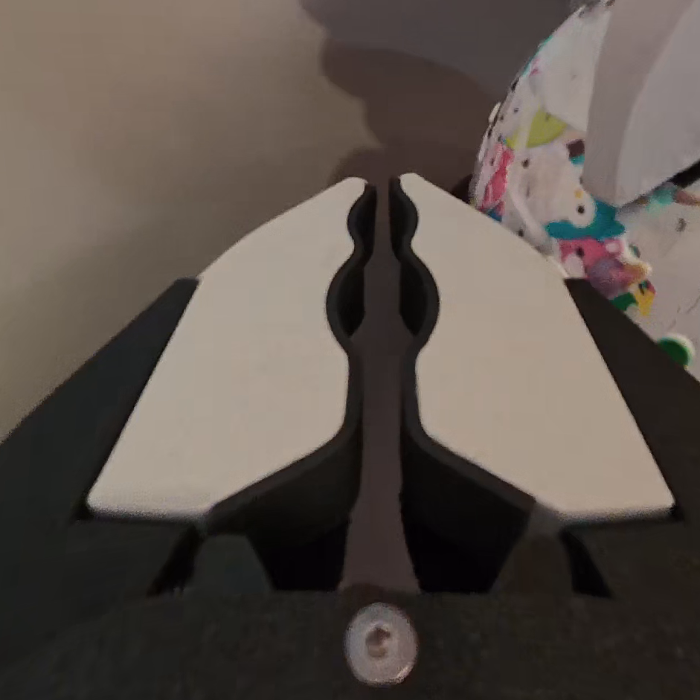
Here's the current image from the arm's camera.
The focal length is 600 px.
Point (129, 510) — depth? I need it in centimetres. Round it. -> 7
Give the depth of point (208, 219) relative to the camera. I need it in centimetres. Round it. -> 15
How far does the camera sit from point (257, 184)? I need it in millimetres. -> 156
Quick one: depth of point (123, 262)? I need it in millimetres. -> 140
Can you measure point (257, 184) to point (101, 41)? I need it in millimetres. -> 53
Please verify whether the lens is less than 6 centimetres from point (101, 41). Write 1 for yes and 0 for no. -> 0
